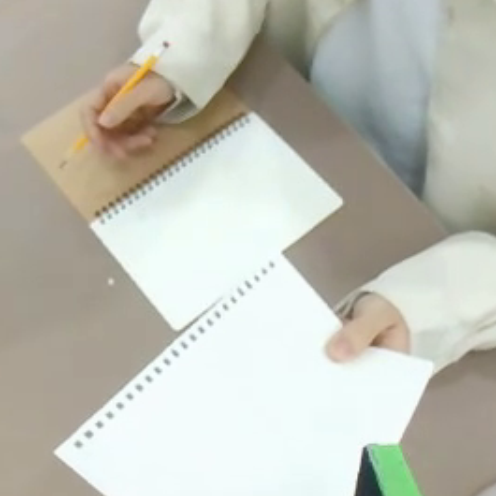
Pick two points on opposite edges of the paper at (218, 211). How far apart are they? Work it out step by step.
Actual size ~ 20.7 cm
Edges: (132, 278), (296, 153)
Size in the image = sqrt((296 - 132)**2 + (278 - 153)**2) = 206 px
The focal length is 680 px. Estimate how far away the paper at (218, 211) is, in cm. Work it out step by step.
Distance = focal length * actual size / size in the image = 680 * 20.7 / 206 = 68.3 cm
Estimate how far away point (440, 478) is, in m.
0.56
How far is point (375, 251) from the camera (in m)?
0.64
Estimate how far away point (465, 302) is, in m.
0.52
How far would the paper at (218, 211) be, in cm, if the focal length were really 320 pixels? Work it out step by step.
Distance = focal length * actual size / size in the image = 320 * 20.7 / 206 = 32.2 cm
